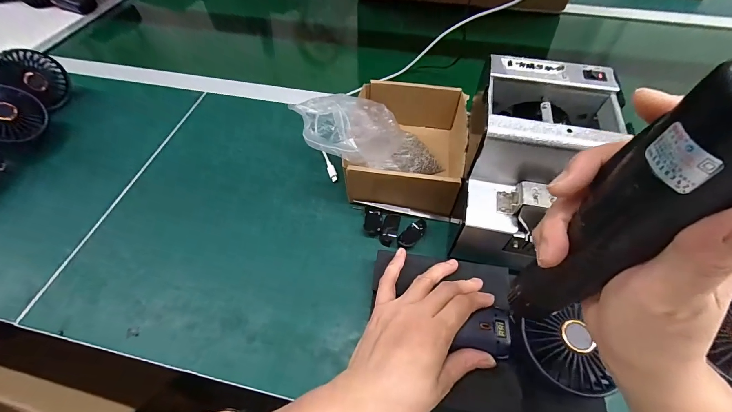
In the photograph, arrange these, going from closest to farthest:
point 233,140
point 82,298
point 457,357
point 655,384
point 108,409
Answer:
point 655,384 → point 457,357 → point 82,298 → point 233,140 → point 108,409

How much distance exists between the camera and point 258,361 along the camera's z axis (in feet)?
1.038

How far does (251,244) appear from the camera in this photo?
38.4 cm

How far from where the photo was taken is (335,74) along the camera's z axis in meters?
1.475

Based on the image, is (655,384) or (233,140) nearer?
(655,384)

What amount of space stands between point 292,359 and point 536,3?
86.7 centimetres

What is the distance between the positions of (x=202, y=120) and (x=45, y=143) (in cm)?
22.3

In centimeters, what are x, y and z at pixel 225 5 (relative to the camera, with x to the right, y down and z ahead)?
(-40.6, -58.1, 93.3)

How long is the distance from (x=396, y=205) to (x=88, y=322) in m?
0.367

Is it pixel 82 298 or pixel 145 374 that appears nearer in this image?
pixel 82 298

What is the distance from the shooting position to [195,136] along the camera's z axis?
0.508m

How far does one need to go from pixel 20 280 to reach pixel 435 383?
492 mm

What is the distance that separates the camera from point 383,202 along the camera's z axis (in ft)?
1.298

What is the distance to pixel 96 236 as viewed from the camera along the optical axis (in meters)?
0.422

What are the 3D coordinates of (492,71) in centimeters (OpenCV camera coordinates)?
(12.9, -13.7, 32.8)

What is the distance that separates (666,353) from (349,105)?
354 mm

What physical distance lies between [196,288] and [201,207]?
4.43 inches

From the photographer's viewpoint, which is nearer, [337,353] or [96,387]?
[337,353]

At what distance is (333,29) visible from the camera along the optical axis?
101.1 centimetres

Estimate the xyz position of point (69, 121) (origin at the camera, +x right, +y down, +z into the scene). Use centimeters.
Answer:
(-47.7, -13.6, 51.7)

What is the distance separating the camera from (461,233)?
32.8 centimetres

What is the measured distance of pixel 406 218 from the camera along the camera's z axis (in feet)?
1.296

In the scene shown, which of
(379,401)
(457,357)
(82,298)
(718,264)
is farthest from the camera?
(82,298)
